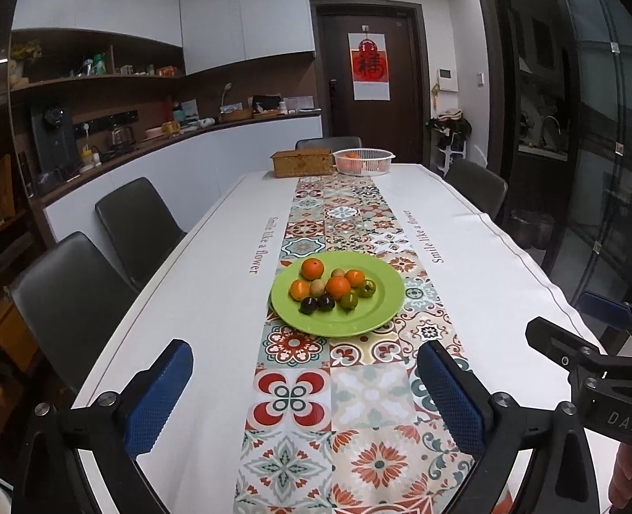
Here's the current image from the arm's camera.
Which has the larger distance to the camera, the surface at x=246, y=344 or the white tablecloth seen at x=219, y=273?
Answer:
the white tablecloth seen at x=219, y=273
Estimate the camera's range to the surface at x=379, y=121.
Answer:
88.8 inches
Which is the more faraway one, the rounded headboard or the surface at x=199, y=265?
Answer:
no rounded headboard in view
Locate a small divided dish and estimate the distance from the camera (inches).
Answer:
small divided dish not found
Estimate how far from the lens the surface at x=260, y=481 is.
Answer:
8.0 inches
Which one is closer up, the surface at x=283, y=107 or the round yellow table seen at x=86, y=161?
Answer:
round yellow table not found
